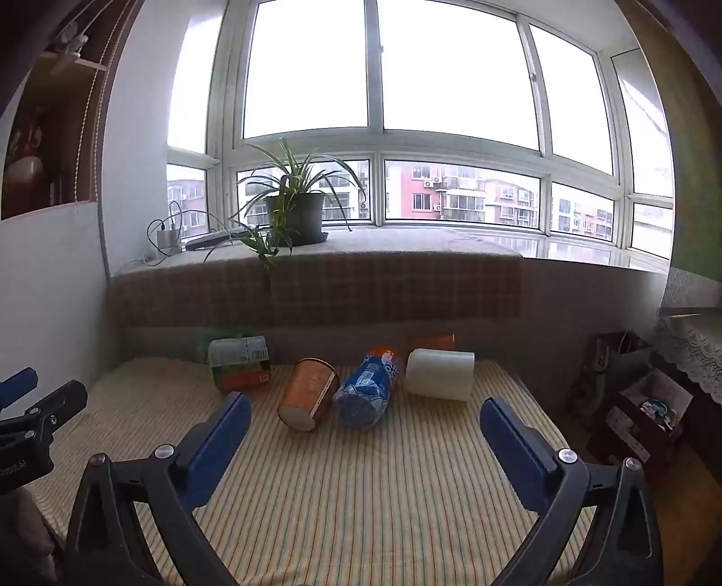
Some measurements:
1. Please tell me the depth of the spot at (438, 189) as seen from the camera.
The depth is 46.3 in.
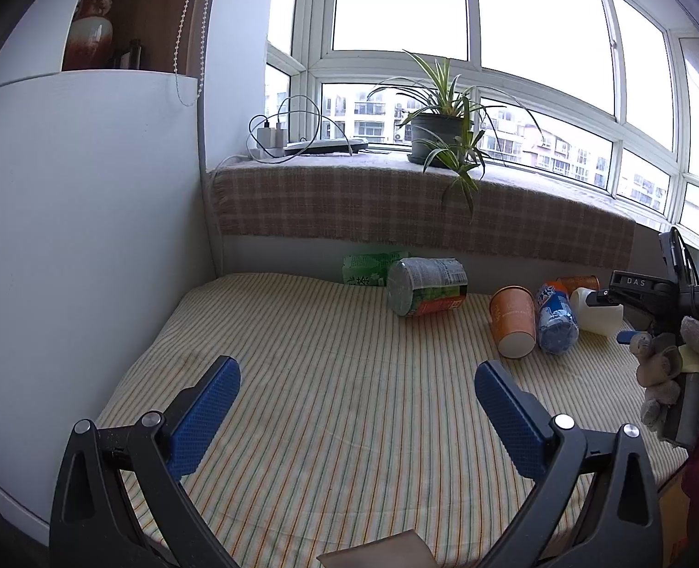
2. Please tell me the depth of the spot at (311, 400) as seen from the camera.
The depth is 10.9 in.
